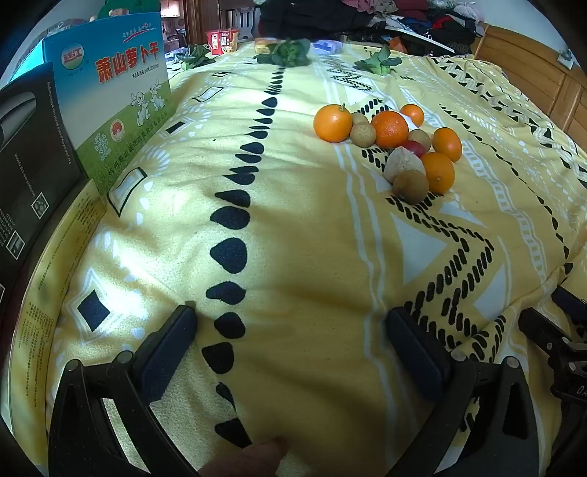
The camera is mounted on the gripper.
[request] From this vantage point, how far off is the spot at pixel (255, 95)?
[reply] 8.7 inches.
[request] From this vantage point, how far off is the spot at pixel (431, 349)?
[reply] 2.5 inches.
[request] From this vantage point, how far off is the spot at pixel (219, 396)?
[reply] 2.6 inches.
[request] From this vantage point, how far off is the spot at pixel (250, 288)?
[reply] 3.7 inches.
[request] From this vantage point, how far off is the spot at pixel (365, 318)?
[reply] 3.5 inches.
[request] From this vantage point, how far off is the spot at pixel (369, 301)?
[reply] 3.7 inches.
